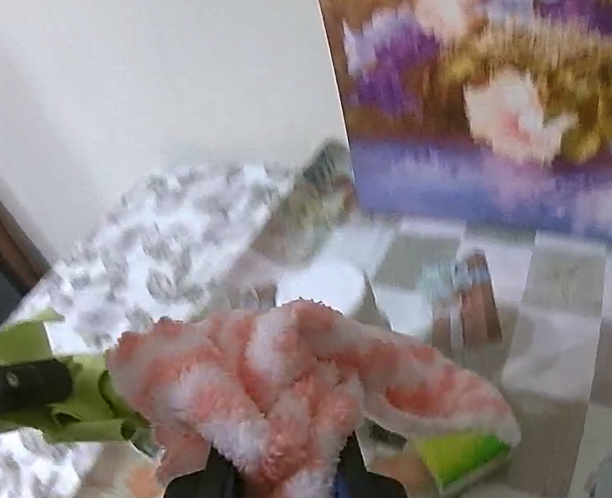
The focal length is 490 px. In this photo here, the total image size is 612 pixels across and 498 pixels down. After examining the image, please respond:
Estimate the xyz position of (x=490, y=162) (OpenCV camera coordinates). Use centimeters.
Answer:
(14.8, -7.2, 37.0)

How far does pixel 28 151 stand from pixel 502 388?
1.012 metres

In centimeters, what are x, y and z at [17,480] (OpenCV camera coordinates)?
(-25.1, 19.5, 33.4)

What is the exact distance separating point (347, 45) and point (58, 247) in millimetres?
1076

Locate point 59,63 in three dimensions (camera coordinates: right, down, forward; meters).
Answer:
(-0.398, -0.318, 0.690)

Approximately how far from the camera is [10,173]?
1.033 meters

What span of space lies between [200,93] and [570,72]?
1.487 feet

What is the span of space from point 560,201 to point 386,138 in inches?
6.13

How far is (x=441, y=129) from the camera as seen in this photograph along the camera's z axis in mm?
380

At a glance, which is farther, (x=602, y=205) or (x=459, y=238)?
(x=459, y=238)

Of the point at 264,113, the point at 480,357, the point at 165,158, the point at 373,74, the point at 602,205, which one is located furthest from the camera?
the point at 165,158

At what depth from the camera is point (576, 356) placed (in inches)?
11.00

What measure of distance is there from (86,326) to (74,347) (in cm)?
3.0

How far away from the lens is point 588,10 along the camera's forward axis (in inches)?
10.56

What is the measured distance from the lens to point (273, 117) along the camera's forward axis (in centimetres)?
57.8

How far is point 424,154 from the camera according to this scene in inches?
15.74

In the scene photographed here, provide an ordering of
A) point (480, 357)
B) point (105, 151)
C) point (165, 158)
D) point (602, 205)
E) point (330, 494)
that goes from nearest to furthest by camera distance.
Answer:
point (330, 494), point (480, 357), point (602, 205), point (165, 158), point (105, 151)

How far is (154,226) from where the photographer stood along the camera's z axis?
0.578m

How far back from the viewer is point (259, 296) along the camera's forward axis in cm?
41.0

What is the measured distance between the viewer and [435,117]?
378 mm

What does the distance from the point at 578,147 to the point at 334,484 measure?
33.1 centimetres

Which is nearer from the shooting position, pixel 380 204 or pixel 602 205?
pixel 602 205

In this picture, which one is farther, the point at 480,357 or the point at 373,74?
the point at 373,74
